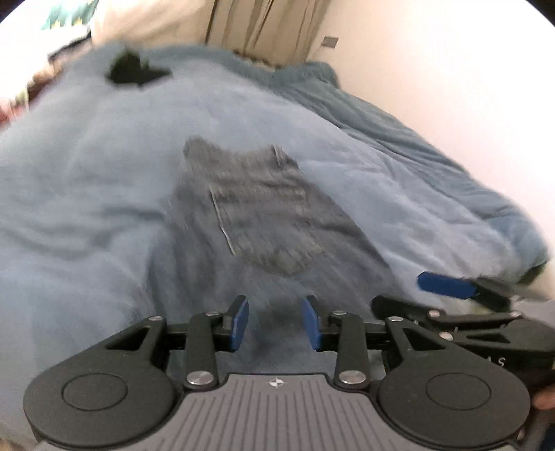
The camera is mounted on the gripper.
1. Give me the range from the camera to the light blue duvet at (87, 180). No need to be exact. Tell me briefly.
The light blue duvet at (87, 180) sits about 29 cm away.
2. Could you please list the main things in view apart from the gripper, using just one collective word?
Fabrics
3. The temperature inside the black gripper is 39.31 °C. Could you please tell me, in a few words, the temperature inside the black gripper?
It is 39.31 °C.
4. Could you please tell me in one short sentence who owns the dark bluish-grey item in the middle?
Sorry, I can't tell who owns it from the photo.
5. Please tell me the depth of the point at (70, 257) as seen from the camera. No need to be exact. Tell me briefly.
Roughly 20 cm.
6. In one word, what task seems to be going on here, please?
Folding
